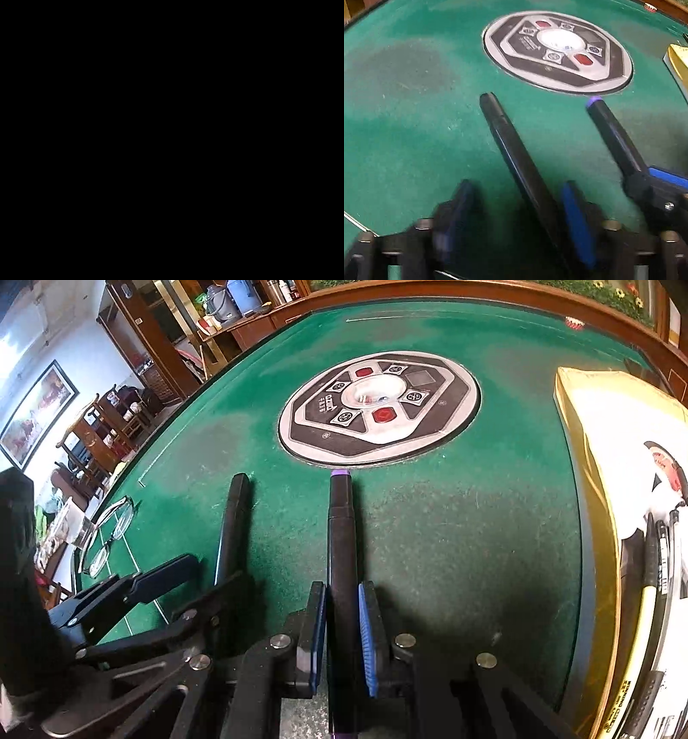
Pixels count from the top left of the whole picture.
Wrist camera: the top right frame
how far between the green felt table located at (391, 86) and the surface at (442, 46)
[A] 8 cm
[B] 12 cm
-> [A] 8 cm
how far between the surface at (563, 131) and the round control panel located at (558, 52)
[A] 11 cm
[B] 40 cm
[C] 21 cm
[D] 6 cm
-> [A] 11 cm
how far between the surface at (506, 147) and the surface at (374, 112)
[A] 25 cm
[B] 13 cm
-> [B] 13 cm
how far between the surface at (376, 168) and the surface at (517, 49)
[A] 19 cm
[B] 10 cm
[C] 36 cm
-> [A] 19 cm
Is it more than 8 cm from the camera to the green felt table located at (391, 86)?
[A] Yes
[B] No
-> [A] Yes
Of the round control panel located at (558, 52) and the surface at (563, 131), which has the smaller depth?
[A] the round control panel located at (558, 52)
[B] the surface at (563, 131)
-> [B] the surface at (563, 131)
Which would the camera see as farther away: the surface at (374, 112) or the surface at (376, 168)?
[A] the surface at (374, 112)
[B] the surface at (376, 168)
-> [A] the surface at (374, 112)
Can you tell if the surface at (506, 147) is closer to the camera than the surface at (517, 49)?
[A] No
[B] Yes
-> [B] Yes
